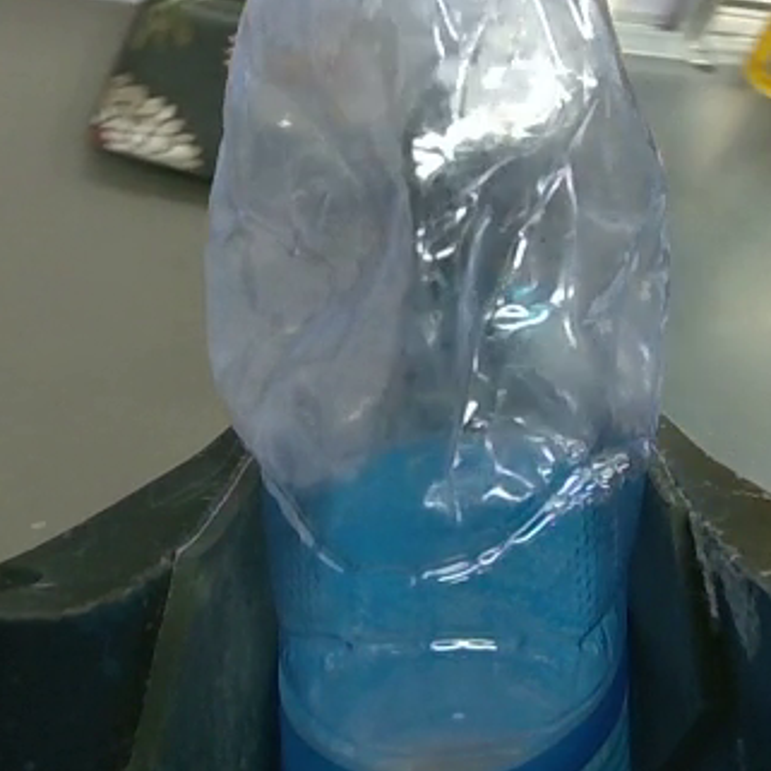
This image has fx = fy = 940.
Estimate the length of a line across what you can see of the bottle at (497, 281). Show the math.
Physical span: about 5.0 cm
Opposite edges: (207, 281), (666, 281)
Span in the image = 666 - 207 = 459 px
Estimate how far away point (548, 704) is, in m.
0.09
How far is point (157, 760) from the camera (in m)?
0.07
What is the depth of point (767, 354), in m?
0.63
